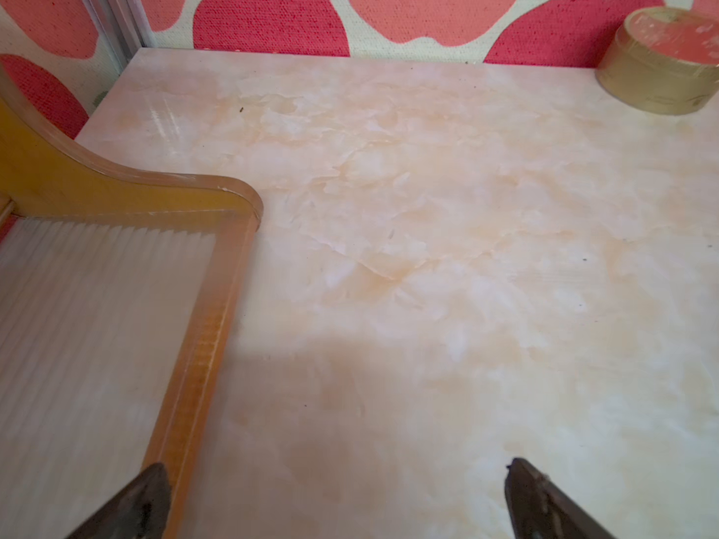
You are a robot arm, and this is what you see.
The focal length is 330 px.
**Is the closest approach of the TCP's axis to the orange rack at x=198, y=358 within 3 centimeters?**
No.

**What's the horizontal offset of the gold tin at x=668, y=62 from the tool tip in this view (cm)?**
27.6 centimeters right, roughly.

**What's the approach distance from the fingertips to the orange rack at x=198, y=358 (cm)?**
Still 6.5 centimeters.

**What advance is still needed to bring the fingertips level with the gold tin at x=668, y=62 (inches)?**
It's 10.1 inches.

